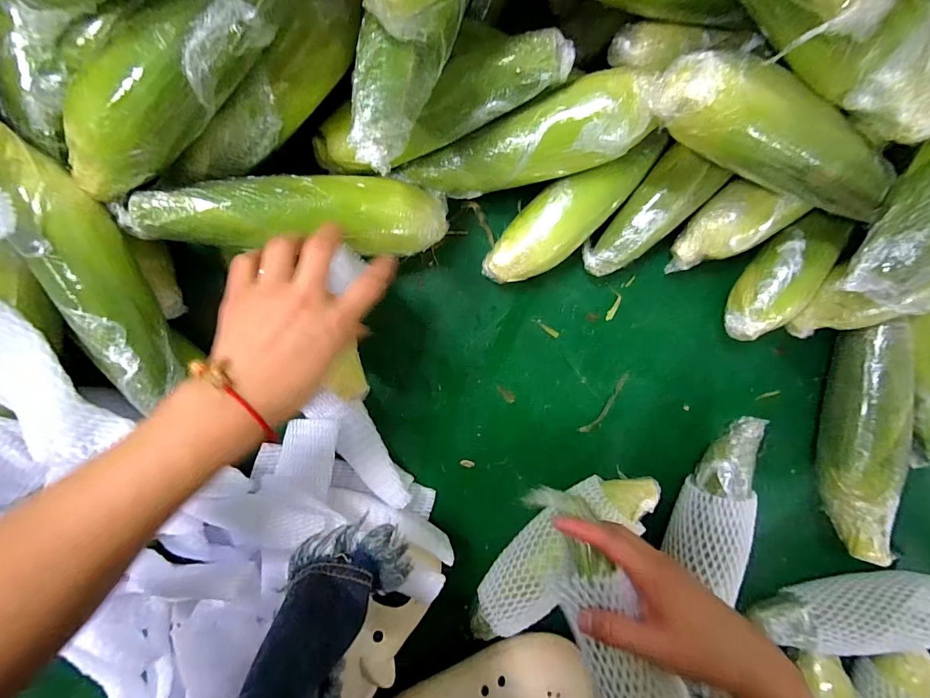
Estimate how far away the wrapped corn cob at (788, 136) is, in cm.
30.5
